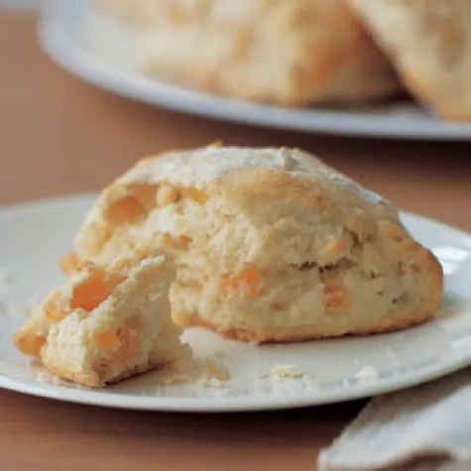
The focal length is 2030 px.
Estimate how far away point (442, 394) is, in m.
0.51
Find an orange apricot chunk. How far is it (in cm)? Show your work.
Pixel: (125, 210)
Opposite edges: (104, 214), (144, 207)
Size in pixels = sqrt((144 - 104)^2 + (214 - 207)^2) = 41 px
True size: about 1.1 cm
Distance from the camera = focal length * true size / size in pixels = 2030 * 1.1 / 41 = 54.5 cm
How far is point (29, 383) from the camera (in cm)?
50.8
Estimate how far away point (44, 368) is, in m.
0.52
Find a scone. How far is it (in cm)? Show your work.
Pixel: (266, 244)
Opposite edges: (96, 202), (441, 289)
Size in pixels = sqrt((441 - 96)^2 + (289 - 202)^2) = 356 px
True size: about 9.5 cm
Distance from the camera = focal length * true size / size in pixels = 2030 * 9.5 / 356 = 54.2 cm
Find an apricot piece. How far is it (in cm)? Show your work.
Pixel: (89, 293)
Opposite edges: (73, 308), (103, 274)
Size in pixels = sqrt((103 - 73)^2 + (308 - 274)^2) = 45 px
True size: about 1.2 cm
Distance from the camera = focal length * true size / size in pixels = 2030 * 1.2 / 45 = 54.1 cm
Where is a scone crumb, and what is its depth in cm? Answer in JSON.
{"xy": [287, 372], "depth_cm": 51.7}
